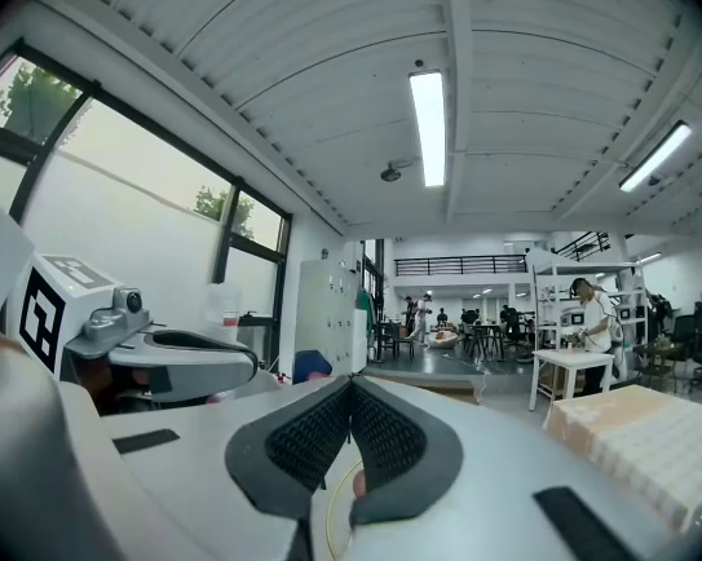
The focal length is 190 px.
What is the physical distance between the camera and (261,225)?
224.6 cm

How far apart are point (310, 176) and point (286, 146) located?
53.1 centimetres

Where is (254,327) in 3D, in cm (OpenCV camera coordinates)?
(-119.1, 58.0, 222.2)

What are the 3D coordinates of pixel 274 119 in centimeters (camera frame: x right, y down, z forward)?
(-70.1, -148.0, 142.4)

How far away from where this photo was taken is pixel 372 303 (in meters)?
3.820

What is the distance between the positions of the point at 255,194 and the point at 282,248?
77.4 cm

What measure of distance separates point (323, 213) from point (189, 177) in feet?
6.004

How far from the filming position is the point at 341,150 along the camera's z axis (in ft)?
6.041

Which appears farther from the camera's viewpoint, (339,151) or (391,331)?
(391,331)

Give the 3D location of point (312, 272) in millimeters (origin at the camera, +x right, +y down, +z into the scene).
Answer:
(-475, -102, 2358)

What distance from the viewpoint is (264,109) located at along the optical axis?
4.261ft

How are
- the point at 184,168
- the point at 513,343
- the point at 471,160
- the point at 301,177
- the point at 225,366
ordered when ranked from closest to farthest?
the point at 225,366, the point at 184,168, the point at 471,160, the point at 301,177, the point at 513,343

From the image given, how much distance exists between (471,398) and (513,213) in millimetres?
2912

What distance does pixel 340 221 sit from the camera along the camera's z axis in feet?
10.997

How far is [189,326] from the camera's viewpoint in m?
1.343

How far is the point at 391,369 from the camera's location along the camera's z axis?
3.212 metres

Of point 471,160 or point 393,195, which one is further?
point 393,195

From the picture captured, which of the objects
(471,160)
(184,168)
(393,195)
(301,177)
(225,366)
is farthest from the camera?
(393,195)

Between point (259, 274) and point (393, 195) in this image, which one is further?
point (393, 195)

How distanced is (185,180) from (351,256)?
309.8 centimetres

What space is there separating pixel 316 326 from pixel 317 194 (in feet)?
5.882

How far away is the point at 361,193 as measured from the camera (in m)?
2.604

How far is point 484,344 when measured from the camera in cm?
384.5
